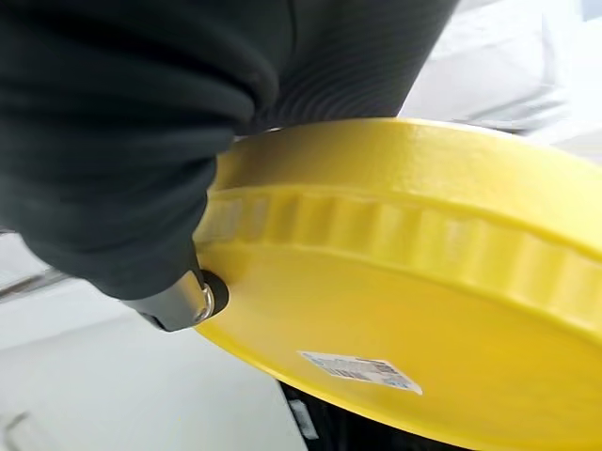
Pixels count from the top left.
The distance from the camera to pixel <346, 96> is 3.1 inches.
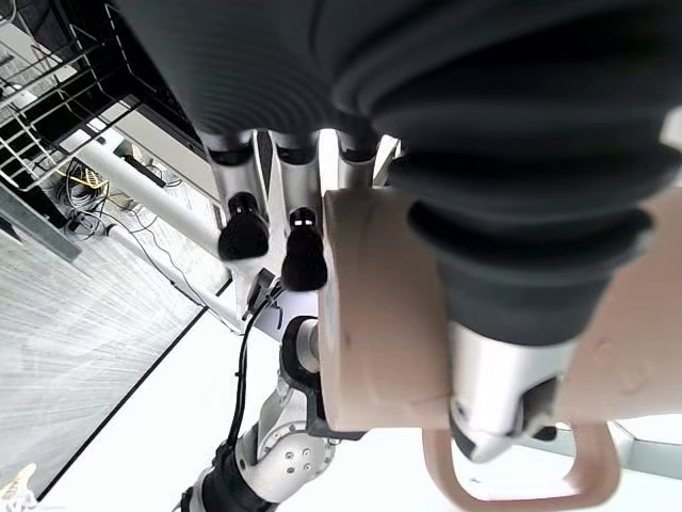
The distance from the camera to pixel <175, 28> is 2.4 inches.
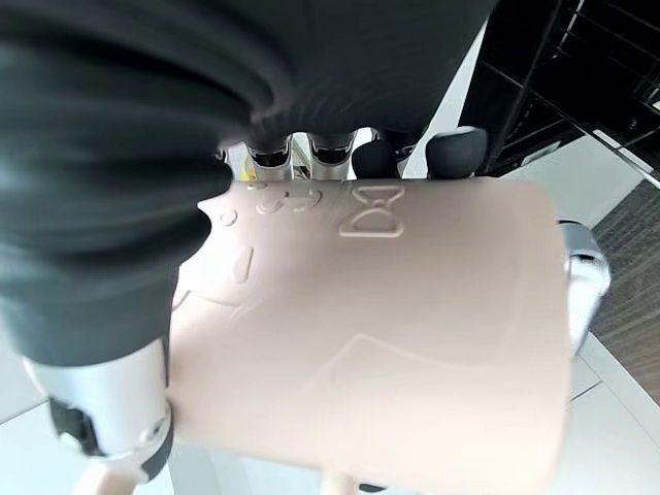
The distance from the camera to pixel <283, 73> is 2.5 inches.
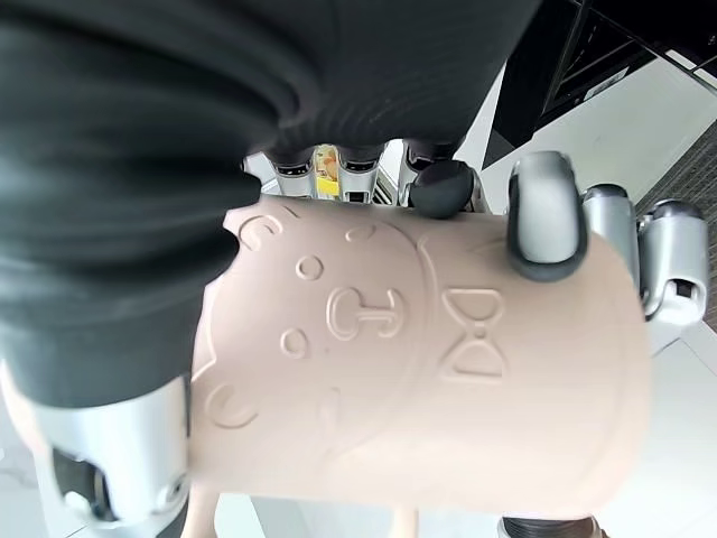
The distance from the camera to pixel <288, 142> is 3.2 inches.
